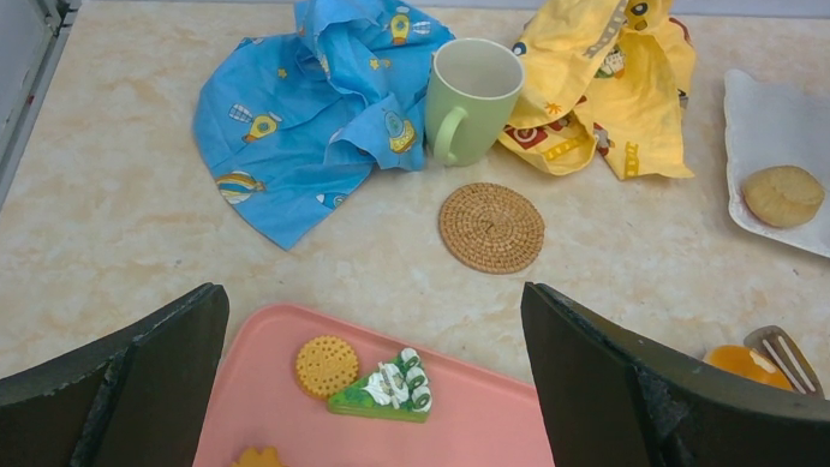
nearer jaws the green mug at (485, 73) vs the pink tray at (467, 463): The pink tray
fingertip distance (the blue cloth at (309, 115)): 40cm
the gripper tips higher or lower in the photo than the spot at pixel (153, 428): Higher
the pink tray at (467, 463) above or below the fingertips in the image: Below
